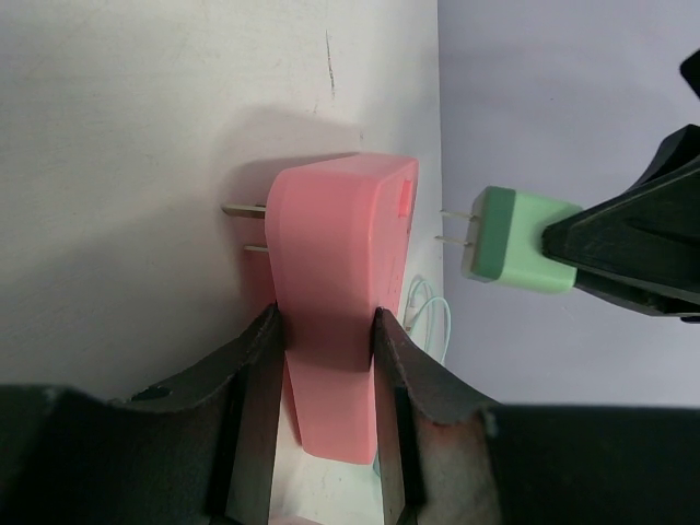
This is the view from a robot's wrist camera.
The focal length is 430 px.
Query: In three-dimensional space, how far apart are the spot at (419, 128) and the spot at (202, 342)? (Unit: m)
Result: Between the spot at (419, 128) and the spot at (202, 342), the distance is 0.282 meters.
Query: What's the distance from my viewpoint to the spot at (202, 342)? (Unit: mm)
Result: In camera coordinates, the spot at (202, 342) has a depth of 130 millimeters.
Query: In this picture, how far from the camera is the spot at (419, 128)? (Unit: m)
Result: The distance from the camera to the spot at (419, 128) is 0.354 meters.
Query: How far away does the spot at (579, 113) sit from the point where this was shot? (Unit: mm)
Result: The estimated depth of the spot at (579, 113) from the camera is 436 millimeters.
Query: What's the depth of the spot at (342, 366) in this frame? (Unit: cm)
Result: The spot at (342, 366) has a depth from the camera of 14.6 centimeters.
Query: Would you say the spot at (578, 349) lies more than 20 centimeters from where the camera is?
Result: Yes
